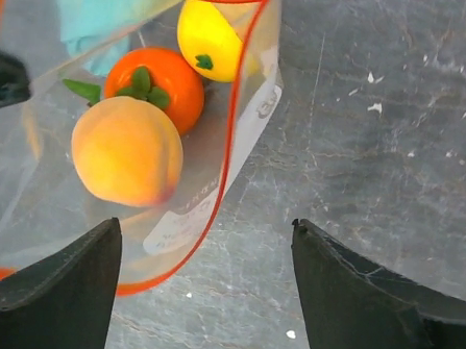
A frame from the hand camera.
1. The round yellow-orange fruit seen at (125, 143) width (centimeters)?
7.8 cm
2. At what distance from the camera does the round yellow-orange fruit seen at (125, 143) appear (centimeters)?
27.2 cm
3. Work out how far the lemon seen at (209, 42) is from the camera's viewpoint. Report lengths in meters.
0.301 m
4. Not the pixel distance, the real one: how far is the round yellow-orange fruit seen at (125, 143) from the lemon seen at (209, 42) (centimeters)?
10.0 cm
